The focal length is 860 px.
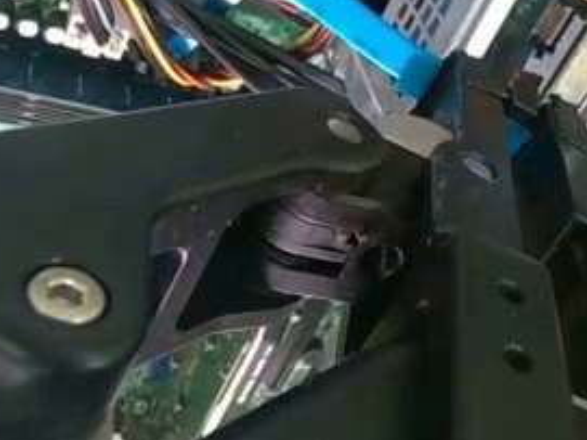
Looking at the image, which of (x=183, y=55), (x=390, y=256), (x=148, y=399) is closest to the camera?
(x=390, y=256)

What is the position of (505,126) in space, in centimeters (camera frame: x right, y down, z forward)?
(3.3, -1.5, 13.2)

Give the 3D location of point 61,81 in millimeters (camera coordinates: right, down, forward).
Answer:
(-78, -48, 311)

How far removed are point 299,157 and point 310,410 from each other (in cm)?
3.5

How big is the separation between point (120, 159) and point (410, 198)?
0.04 m

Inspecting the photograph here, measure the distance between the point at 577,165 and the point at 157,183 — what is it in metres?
0.07

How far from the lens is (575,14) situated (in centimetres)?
18.4

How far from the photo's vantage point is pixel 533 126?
147mm

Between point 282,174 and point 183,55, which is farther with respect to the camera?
point 183,55

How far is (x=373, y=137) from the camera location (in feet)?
0.38

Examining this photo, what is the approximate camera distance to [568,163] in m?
0.13

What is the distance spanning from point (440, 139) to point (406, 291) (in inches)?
1.27

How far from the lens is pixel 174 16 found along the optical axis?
0.880 feet

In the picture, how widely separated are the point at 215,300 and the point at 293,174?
0.058 ft

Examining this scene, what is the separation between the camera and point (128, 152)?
0.09 meters

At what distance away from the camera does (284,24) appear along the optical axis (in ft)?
0.93

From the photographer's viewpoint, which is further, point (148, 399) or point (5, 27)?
point (148, 399)

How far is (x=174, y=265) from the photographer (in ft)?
0.31

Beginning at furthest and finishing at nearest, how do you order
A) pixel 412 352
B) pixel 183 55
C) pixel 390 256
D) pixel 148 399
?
pixel 148 399 → pixel 183 55 → pixel 390 256 → pixel 412 352

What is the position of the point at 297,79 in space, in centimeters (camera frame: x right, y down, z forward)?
(0.2, -4.5, 27.6)

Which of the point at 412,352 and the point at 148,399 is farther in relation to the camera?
the point at 148,399

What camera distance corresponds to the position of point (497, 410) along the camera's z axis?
7.2cm
